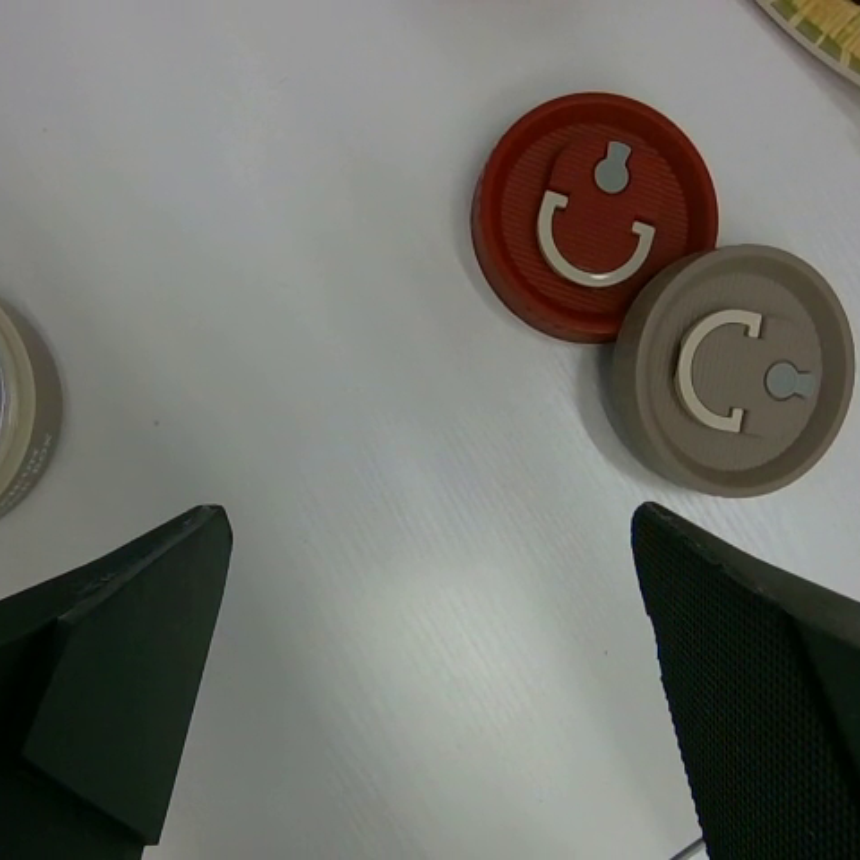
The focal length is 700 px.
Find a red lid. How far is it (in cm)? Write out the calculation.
Location: (595, 196)
Edges: (497, 291), (677, 127)
Apparent size = √((677 − 497)² + (291 − 127)²) = 244 px
Actual size ≈ 11.7 cm
Distance = focal length × actual size ÷ apparent size = 700 × 11.7 ÷ 244 = 33.6 cm
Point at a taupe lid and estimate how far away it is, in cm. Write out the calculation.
Location: (735, 362)
Edges: (733, 248), (733, 495)
Apparent size = 495 − 248 = 247 px
Actual size ≈ 11.1 cm
Distance = focal length × actual size ÷ apparent size = 700 × 11.1 ÷ 247 = 31.5 cm
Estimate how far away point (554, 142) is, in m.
0.33
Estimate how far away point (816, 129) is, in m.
0.35
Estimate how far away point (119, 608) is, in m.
0.10
